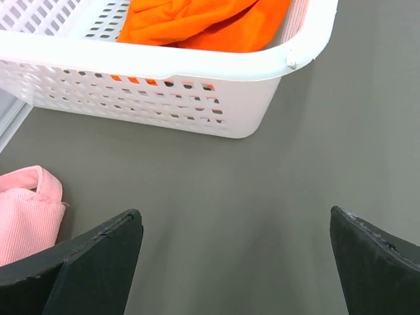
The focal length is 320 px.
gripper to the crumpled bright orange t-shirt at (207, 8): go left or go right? left
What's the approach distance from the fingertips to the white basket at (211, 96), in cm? approximately 5.8 cm
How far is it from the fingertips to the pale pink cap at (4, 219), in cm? approximately 13.0 cm
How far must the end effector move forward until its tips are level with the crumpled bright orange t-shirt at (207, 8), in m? approximately 0.162 m
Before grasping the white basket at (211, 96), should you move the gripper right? no
